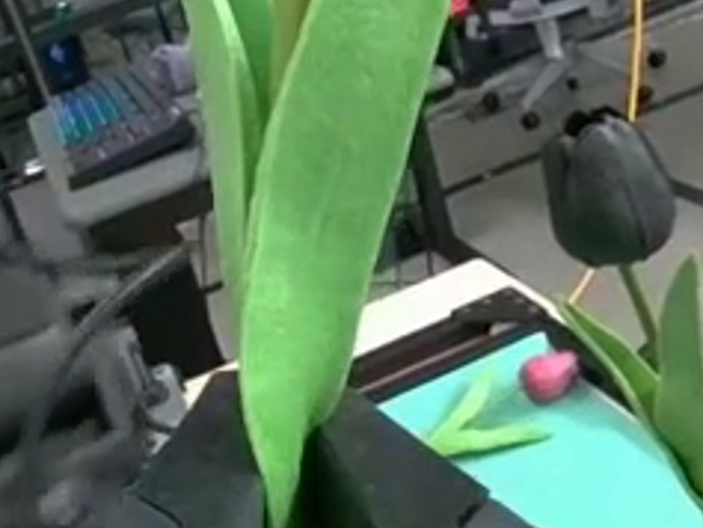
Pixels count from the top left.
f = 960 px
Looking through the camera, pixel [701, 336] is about 29.2 cm away.
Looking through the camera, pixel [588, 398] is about 72.6 cm away.
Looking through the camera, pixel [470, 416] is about 72.8 cm away.
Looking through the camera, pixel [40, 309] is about 37.2 cm away.
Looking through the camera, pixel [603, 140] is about 27.4 cm away.
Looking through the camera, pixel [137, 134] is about 108.8 cm away.
